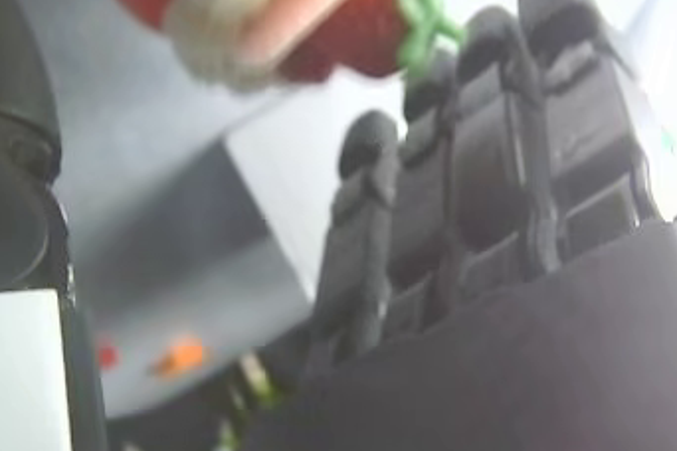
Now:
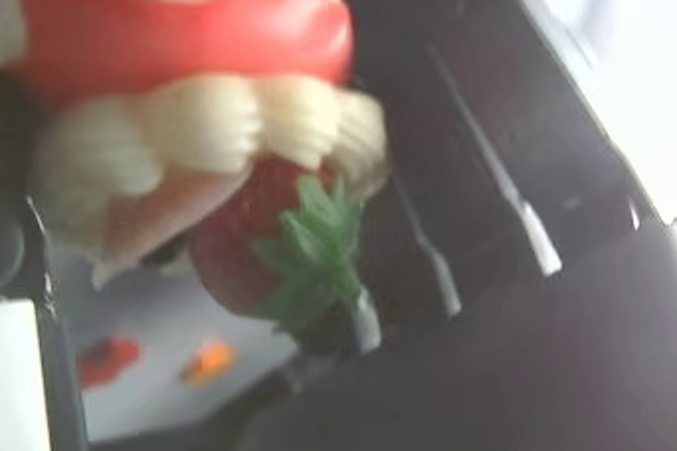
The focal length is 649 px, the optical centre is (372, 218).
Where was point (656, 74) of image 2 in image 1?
out of view
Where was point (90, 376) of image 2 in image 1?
hidden
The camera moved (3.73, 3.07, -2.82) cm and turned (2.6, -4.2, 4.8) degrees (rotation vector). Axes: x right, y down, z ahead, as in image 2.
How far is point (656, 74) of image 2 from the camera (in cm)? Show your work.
Match in image 1: out of view, so can't triangulate
Depth by eye: about 46.9 cm
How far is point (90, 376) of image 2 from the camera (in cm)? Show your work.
Match in image 1: hidden, so can't triangulate
Depth by eye: about 47.3 cm
